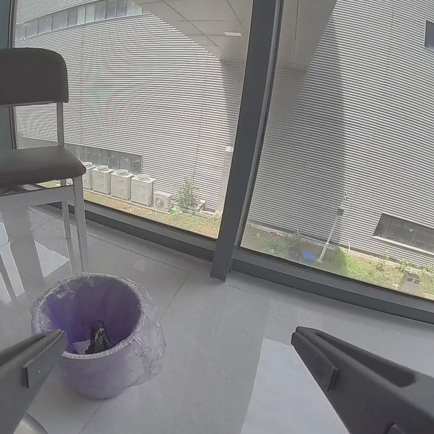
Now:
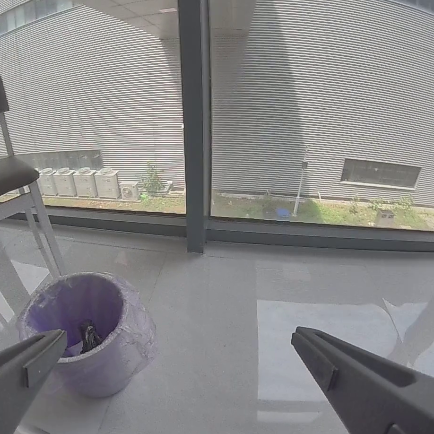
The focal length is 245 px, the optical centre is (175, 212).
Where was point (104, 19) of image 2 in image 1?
[170, 31]
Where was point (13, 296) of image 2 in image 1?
[29, 276]
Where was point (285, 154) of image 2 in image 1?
[322, 198]
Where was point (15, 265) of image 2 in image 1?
[38, 248]
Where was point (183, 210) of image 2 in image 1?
[212, 234]
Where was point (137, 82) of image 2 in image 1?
[192, 99]
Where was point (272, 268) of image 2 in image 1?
[288, 309]
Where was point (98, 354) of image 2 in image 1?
[104, 358]
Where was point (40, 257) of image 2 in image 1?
[65, 247]
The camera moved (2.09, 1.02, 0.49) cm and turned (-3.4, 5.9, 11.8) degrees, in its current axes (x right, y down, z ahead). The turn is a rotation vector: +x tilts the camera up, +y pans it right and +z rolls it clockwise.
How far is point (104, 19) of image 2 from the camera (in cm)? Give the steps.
Same point in image 1: (170, 31)
Lens distortion: too large to triangulate
Depth by eye ≈ 72.5 cm
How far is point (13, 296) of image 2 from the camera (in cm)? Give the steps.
Same point in image 1: (29, 276)
Lens distortion: too large to triangulate
Depth by eye ≈ 76.3 cm
